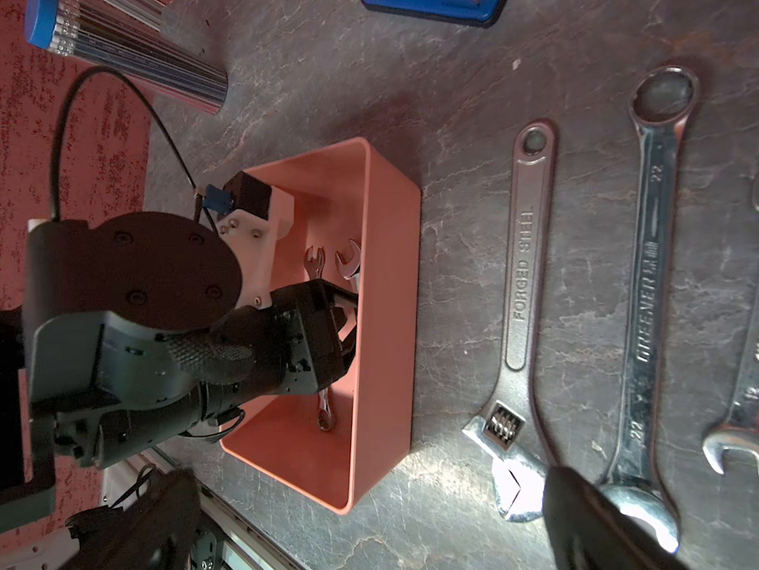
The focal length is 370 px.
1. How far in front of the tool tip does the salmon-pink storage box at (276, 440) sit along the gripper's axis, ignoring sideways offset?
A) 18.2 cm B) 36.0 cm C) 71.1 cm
A
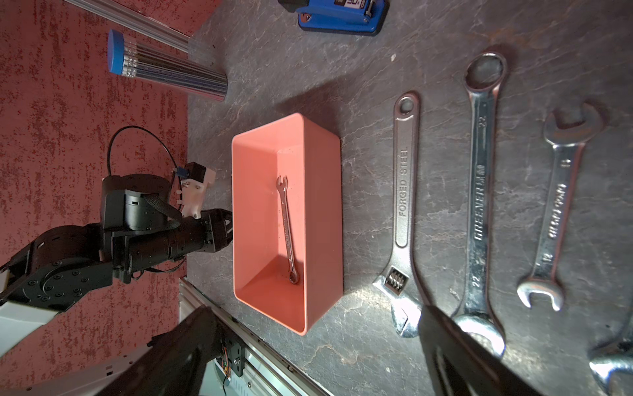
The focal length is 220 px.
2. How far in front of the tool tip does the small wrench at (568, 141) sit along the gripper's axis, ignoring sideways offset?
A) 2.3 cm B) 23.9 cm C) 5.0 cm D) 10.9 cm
D
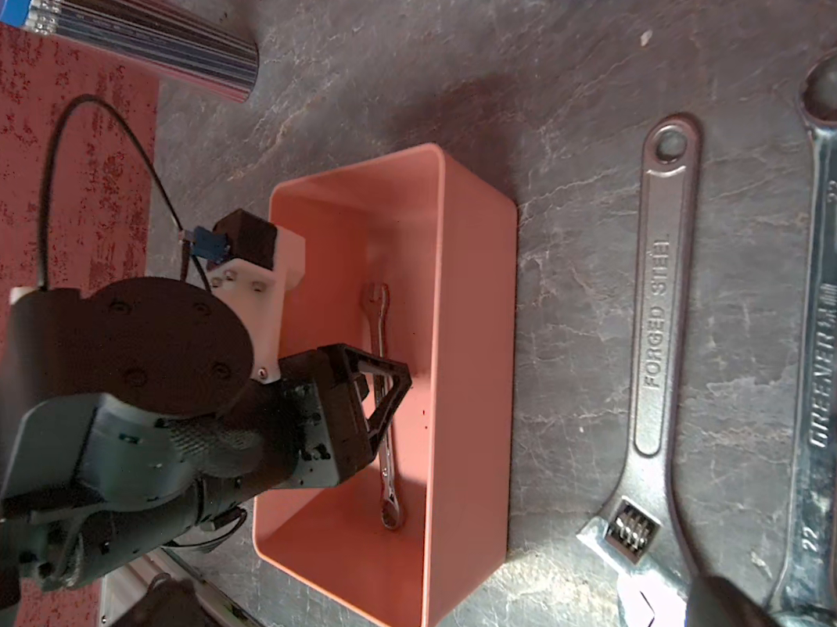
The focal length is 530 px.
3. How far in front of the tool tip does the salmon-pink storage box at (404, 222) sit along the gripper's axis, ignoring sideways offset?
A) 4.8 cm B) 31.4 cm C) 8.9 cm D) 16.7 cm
B
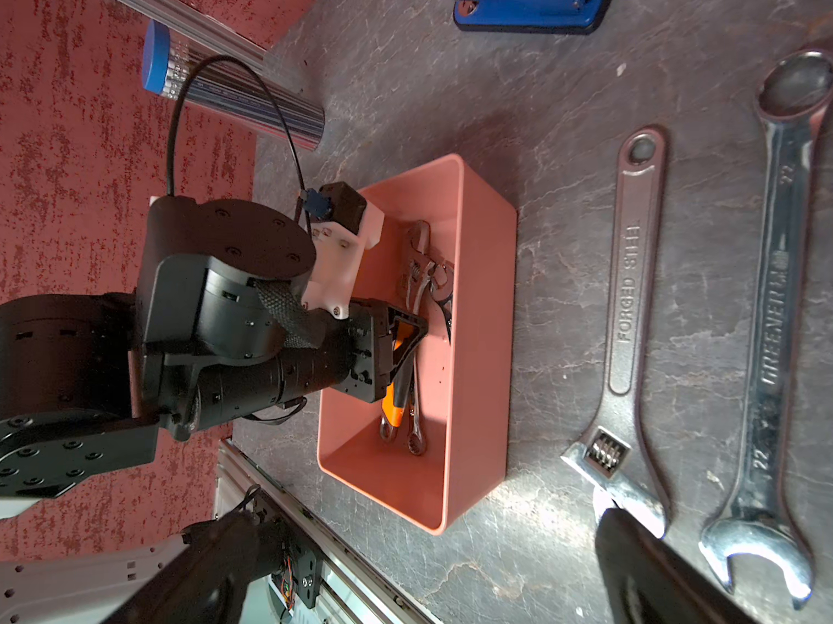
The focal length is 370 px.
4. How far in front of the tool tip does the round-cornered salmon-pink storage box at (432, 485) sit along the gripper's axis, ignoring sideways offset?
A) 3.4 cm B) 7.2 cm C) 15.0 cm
C
